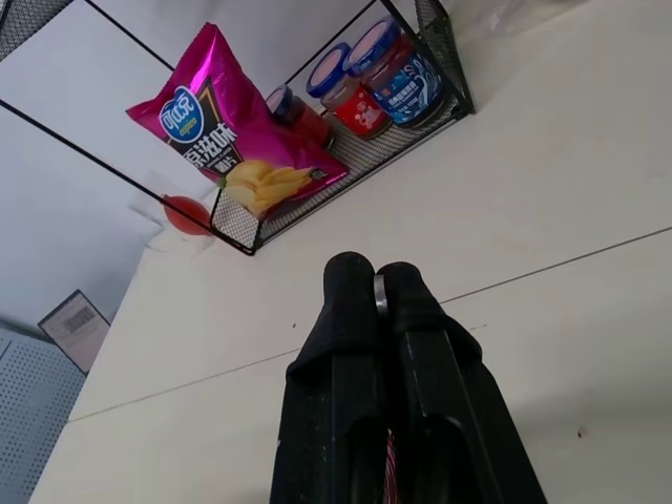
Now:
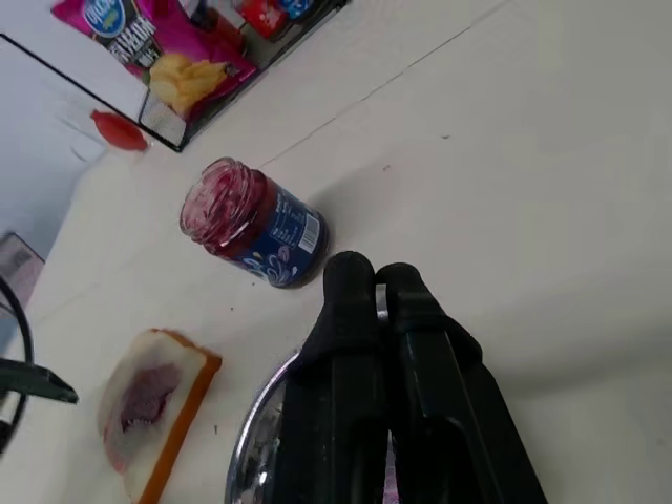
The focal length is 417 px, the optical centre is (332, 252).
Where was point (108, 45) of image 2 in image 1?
[183, 151]
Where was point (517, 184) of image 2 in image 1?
out of view
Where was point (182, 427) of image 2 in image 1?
out of view
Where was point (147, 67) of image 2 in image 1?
[224, 173]
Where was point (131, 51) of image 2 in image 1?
[207, 157]
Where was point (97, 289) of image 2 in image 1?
[153, 407]
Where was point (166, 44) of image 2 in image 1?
[246, 151]
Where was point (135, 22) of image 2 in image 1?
[215, 130]
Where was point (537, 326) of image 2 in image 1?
out of view
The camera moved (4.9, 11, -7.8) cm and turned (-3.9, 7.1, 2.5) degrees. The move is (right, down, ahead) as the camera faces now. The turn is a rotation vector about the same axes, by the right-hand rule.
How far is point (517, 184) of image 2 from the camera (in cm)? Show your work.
In image 1: out of view, so can't triangulate
Depth by eye ≈ 20.0 cm
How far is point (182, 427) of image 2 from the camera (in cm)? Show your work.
In image 1: out of view, so can't triangulate
Depth by eye ≈ 28.3 cm
